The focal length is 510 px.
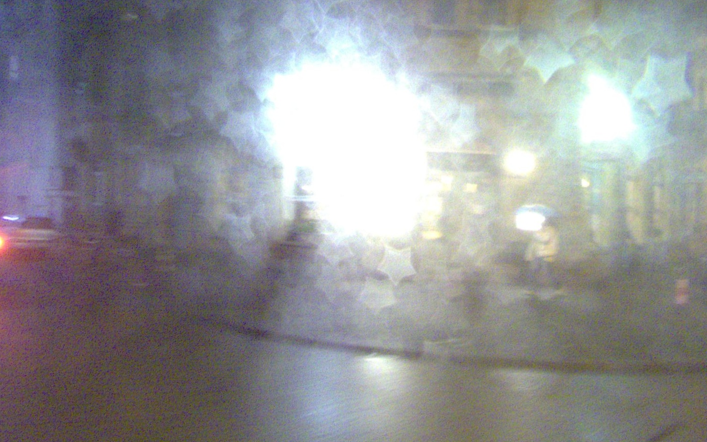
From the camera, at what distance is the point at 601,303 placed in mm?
9178

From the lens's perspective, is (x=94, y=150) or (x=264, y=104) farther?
(x=94, y=150)

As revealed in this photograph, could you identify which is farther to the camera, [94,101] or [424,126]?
[94,101]

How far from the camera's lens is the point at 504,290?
1018 centimetres

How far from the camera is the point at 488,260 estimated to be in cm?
1226

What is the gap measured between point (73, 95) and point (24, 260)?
33.1 feet

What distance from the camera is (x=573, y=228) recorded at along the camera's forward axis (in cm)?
1196

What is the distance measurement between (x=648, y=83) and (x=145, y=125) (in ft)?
57.5

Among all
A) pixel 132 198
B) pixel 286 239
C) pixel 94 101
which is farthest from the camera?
pixel 94 101

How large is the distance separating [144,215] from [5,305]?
1183 cm

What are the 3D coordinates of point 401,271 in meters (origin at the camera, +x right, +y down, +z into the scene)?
(1.09, 1.12, 11.76)

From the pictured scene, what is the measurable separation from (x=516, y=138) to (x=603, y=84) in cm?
328

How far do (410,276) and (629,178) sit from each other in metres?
7.55

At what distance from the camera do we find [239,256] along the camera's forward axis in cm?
1489

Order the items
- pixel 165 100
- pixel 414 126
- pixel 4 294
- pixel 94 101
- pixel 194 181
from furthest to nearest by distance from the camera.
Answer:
1. pixel 94 101
2. pixel 165 100
3. pixel 194 181
4. pixel 414 126
5. pixel 4 294

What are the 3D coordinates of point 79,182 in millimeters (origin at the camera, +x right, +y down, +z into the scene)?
(-13513, -1821, 24367)

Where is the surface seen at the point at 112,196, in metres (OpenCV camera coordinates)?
(-10.43, -1.01, 21.49)

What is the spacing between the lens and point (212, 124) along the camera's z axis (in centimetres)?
1600

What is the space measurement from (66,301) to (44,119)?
2426 centimetres

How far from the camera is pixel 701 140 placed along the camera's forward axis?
1882 cm

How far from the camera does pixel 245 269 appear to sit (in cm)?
1257

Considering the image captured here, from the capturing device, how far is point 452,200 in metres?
12.2

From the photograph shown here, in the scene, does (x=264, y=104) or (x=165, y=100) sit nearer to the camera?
(x=264, y=104)
